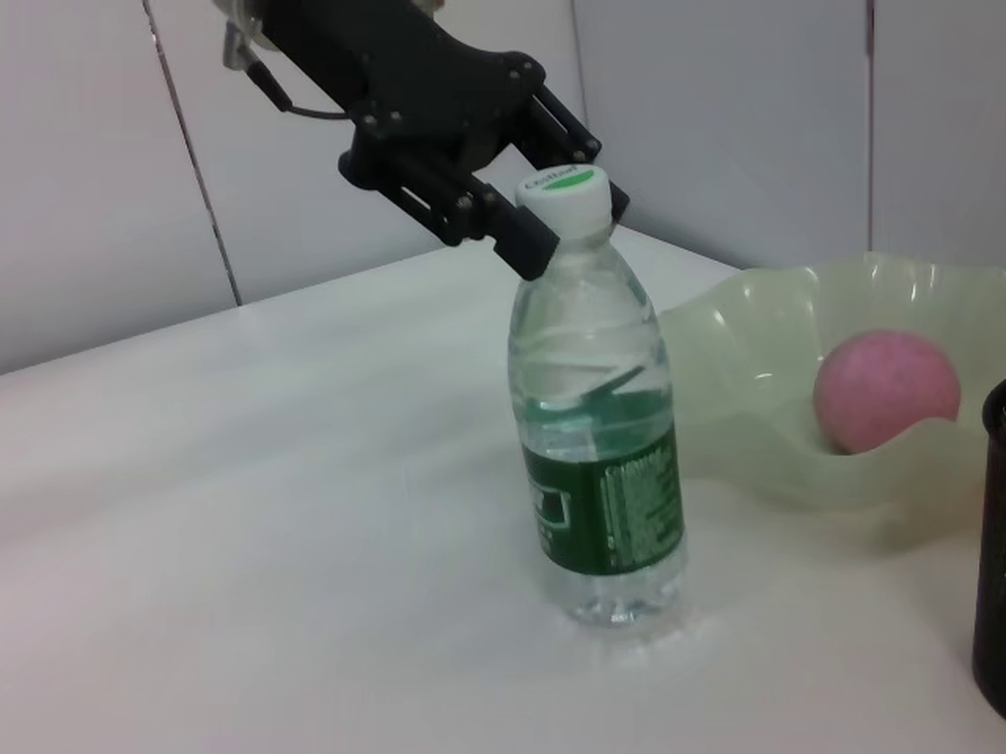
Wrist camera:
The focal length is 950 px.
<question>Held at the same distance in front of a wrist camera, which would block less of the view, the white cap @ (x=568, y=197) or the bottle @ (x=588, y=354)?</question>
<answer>the white cap</answer>
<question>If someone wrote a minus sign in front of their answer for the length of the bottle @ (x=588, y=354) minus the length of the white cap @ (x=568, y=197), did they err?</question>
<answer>yes</answer>
